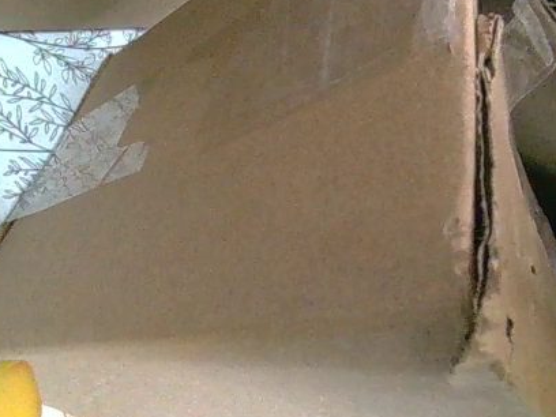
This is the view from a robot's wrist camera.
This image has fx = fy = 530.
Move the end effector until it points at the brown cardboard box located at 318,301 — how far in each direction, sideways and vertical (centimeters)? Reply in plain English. Move 0.2 centimeters to the right and 2.5 centimeters up.
